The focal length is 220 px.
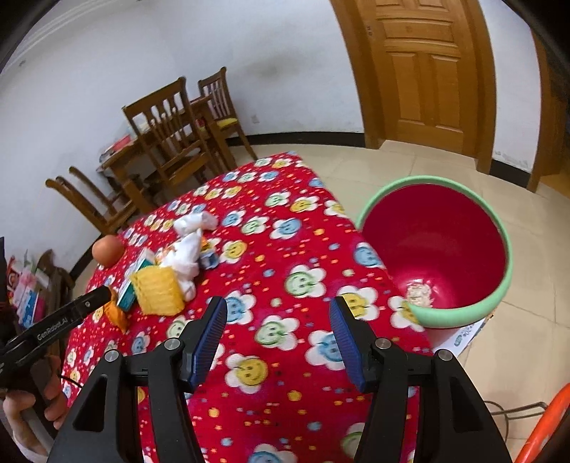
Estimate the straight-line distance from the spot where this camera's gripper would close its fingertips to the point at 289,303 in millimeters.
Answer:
73

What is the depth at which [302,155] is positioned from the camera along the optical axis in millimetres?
1701

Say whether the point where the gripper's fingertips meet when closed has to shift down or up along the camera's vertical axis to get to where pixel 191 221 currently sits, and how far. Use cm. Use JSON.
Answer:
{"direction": "up", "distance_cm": 7.0}

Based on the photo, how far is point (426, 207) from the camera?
1.035ft

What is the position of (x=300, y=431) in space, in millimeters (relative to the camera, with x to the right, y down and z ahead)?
(15, 137, 116)

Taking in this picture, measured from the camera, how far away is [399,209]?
1.091ft

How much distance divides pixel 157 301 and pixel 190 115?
4.099 feet

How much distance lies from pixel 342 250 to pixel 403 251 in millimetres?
256

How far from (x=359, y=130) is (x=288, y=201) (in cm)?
150.9

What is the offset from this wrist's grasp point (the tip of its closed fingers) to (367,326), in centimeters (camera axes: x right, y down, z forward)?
(3.7, -0.1, -4.3)

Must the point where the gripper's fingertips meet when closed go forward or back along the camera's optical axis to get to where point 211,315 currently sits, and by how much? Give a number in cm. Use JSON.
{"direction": "back", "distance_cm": 3.4}

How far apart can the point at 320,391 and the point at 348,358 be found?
0.278ft

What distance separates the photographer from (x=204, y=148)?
1255mm

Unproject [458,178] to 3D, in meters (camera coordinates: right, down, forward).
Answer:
(1.107, -0.405, 0.990)

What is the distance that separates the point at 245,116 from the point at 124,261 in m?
2.138

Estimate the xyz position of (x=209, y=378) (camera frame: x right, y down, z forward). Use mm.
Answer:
(-64, 121, 164)

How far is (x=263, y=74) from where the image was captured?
149.7 cm

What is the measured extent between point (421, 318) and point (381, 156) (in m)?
1.500

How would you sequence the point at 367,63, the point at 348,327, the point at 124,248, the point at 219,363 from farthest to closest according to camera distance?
the point at 367,63 → the point at 124,248 → the point at 219,363 → the point at 348,327

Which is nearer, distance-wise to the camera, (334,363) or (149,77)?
(334,363)

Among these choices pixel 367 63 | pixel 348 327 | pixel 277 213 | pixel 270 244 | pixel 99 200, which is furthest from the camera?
pixel 99 200

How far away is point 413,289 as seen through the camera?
388 millimetres

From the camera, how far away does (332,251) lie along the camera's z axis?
22.3cm

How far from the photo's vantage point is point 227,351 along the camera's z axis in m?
0.181

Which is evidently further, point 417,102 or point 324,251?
point 417,102

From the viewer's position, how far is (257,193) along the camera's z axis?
1.176 feet
